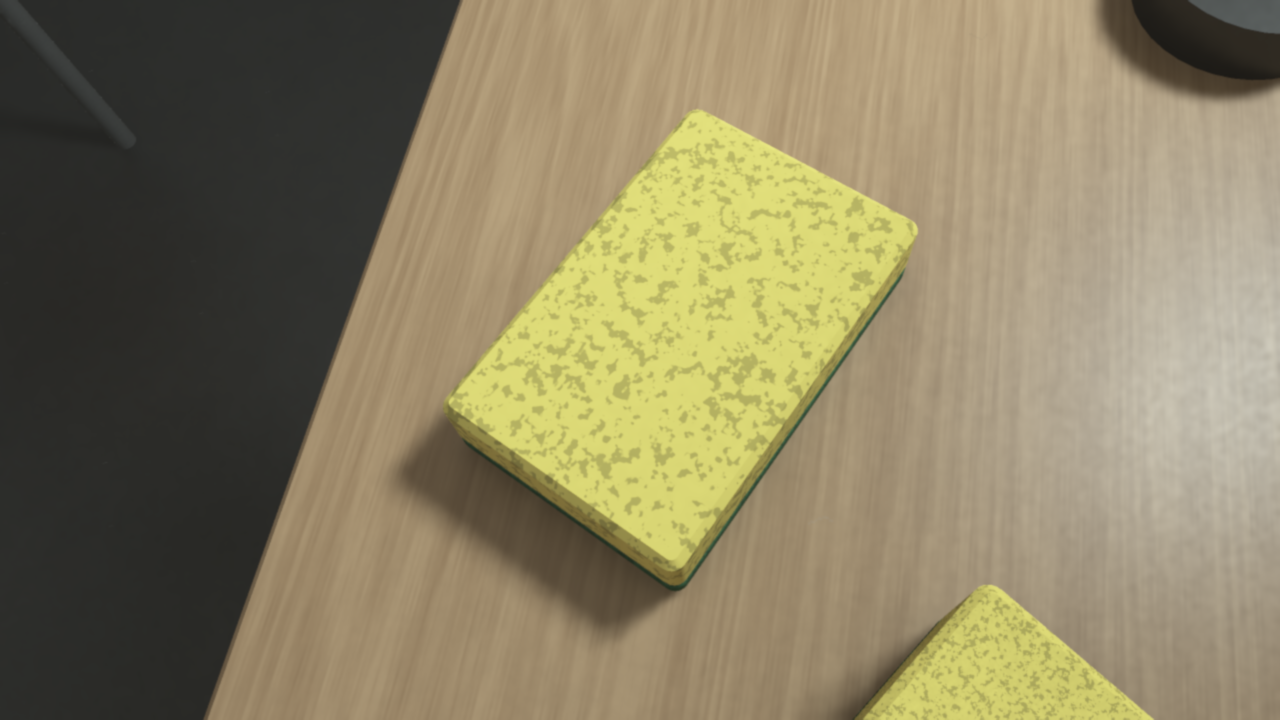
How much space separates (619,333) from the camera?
0.242 metres

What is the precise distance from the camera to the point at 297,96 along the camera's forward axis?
1433 mm

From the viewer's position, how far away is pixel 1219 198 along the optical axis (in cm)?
27.4

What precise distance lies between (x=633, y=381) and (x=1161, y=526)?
13.3cm

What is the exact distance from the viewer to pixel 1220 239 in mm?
269

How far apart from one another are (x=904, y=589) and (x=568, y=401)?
0.093m

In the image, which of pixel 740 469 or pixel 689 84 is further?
pixel 689 84

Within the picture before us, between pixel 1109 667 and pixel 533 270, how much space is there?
177 millimetres

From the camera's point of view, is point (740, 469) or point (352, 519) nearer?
point (740, 469)

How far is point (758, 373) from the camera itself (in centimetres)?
23.5

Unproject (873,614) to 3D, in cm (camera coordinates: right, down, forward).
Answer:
(5.6, 6.1, 23.4)

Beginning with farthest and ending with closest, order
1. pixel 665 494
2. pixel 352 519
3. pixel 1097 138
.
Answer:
pixel 1097 138
pixel 352 519
pixel 665 494

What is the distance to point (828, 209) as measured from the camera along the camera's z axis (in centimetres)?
25.2

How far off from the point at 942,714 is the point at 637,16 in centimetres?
22.9

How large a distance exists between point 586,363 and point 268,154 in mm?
1297

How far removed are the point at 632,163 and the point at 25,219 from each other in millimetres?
1390

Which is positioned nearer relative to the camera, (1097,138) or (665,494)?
(665,494)

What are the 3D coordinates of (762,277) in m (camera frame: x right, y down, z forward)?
(0.031, -0.021, 0.245)

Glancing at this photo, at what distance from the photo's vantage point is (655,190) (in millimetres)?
259

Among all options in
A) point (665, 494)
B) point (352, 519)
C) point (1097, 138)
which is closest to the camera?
point (665, 494)

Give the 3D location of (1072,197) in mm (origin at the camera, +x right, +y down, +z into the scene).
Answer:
(123, -46, 278)

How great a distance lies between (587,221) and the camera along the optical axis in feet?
0.938

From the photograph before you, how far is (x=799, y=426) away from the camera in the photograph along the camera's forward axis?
255 millimetres
